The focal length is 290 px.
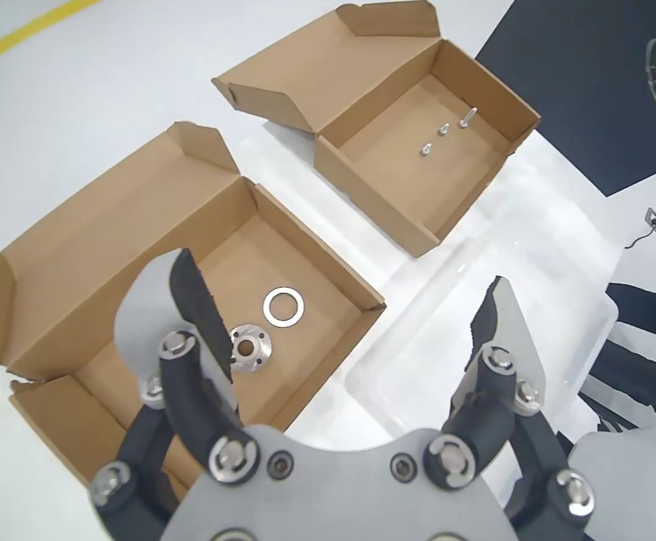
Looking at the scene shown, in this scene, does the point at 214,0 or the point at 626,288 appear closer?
the point at 626,288

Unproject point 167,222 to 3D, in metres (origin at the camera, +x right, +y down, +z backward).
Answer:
(-0.182, -0.055, -0.332)

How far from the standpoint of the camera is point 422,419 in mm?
369

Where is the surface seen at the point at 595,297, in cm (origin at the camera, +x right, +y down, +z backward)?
(36.5, 3.7, -36.7)

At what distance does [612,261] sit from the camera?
479 mm

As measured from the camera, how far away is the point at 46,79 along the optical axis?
115.3 cm

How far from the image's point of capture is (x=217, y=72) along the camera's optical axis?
1.309 metres

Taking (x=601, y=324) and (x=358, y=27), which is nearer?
(x=601, y=324)

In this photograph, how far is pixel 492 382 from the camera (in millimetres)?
77

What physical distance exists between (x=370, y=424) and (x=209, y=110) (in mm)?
1402

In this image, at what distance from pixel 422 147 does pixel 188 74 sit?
132.1cm

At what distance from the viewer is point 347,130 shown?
0.431m

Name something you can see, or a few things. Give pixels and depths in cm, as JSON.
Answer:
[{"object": "flange", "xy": [249, 348], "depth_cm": 35.9}]

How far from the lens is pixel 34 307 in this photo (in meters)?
0.320

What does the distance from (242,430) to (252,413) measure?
12.51 inches

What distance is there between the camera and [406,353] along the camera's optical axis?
388 mm

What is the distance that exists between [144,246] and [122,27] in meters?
1.641

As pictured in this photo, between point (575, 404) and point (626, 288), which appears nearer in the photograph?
point (575, 404)
